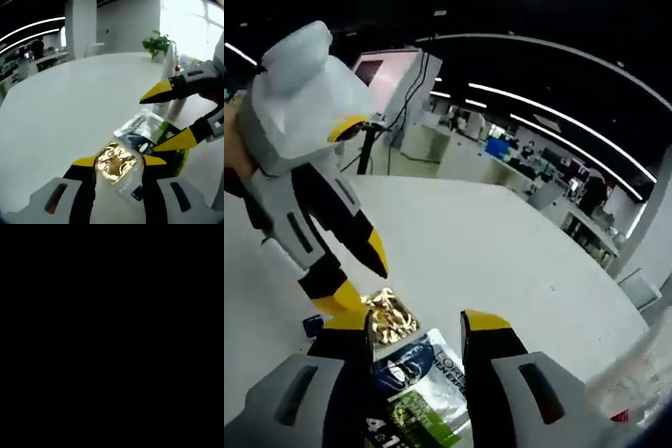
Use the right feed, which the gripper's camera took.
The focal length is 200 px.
**Question:** How far off is the white table near (x=514, y=243) from whoever took this picture in cm?
**Answer:** approximately 49.2 centimeters

**Question:** Where along the depth axis is the dark sachet near (x=421, y=373), counting from the camera in cm?
**Answer:** approximately 14.9 centimeters

**Question:** Given the spot at pixel (x=465, y=288) and the gold sachet near (x=388, y=315), return the one closer to the camera.
**Answer:** the gold sachet near (x=388, y=315)

**Question:** Who's farther from the camera here, the spot at pixel (x=487, y=321) or the spot at pixel (x=567, y=145)?
**Answer:** the spot at pixel (x=567, y=145)

**Question:** Looking at this photo, what's the depth of the spot at pixel (x=261, y=137) in cm?
**Answer:** approximately 5.8 centimeters

